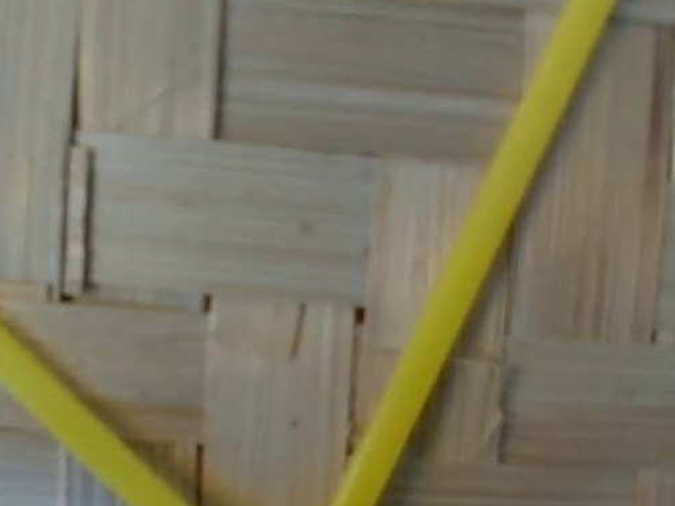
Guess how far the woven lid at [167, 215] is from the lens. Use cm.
13.1 cm
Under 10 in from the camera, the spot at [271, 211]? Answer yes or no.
yes
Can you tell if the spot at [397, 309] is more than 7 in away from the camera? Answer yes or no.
no
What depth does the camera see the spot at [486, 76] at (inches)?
5.3 in
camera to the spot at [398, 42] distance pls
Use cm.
13.5 cm
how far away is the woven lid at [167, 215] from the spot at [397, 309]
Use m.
0.027 m
